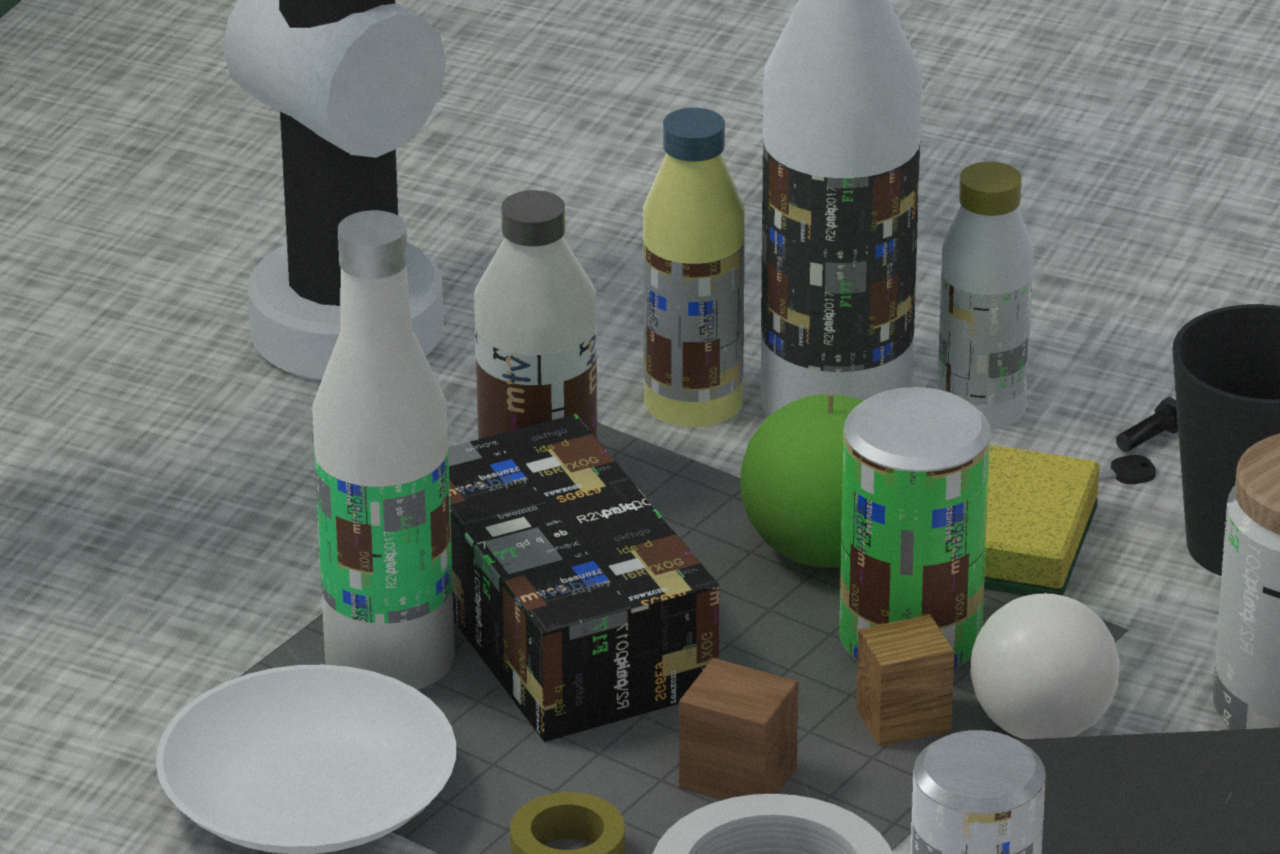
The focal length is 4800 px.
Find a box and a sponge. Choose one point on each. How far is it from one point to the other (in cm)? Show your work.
Box: at (573, 580), depth ≈ 216.6 cm
Sponge: at (1036, 519), depth ≈ 226.7 cm
Difference in the image plane ≈ 21.9 cm
Depth difference = 226.7 − 216.6 = 10.1 cm
Straight-line distance = √(difference in the image plane² + depth difference²) = √(21.9² + 10.1²) = 24.1 cm
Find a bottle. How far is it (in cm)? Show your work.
Position in the image: (534, 323)
Edge pixels: (532, 190), (537, 423)
Size in the image = √((537 − 532)² + (423 − 190)²) = 233 px
Real size ≈ 11.2 cm
Distance = focal length × real size / size in the image = 4800 × 11.2 / 233 = 230.7 cm
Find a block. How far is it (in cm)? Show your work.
Position in the image: (737, 732)
Edge pixels: (738, 665), (738, 796)
Size in the image = 796 − 665 = 131 px
Real size ≈ 5.8 cm
Distance = focal length × real size / size in the image = 4800 × 5.8 / 131 = 212.5 cm
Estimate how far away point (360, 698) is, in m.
2.168
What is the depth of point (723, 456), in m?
2.363
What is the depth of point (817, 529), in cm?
223.9
